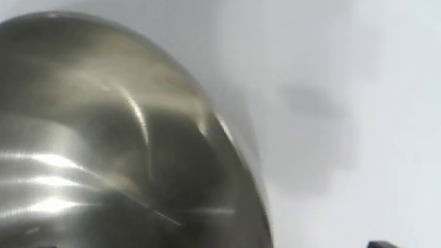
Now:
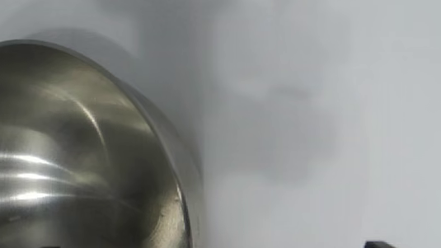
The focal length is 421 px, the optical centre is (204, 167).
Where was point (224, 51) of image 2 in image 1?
[288, 38]
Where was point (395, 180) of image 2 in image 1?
out of view
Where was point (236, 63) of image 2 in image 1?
[303, 52]
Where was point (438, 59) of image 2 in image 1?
out of view
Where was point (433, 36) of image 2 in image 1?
out of view
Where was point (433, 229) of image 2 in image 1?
out of view
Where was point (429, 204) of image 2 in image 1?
out of view
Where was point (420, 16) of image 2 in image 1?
out of view
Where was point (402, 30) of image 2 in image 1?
out of view
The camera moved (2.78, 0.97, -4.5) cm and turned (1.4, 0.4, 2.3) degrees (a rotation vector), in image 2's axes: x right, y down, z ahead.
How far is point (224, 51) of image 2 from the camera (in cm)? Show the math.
Same point in image 1: (288, 38)
Lens distortion: small
With the camera's turn undone = (288, 38) rotated by (-1.4, -0.4, -2.3) degrees = (279, 46)
Parallax in x = 279 - 224 = 55 px
Pixels from centre = 279 - 204 = 75 px
Depth = (focal length × move right - pixels from centre × move ahead) / parallax = (421 × 2.78 - 75 × (-4.5)) / 55 = (1170.38 - (-337.5)) / 55 = 1507.88 / 55 = 27.4 cm
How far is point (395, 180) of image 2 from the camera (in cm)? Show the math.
Same point in image 1: out of view, so can't triangulate
Depth by eye ≈ 25.2 cm
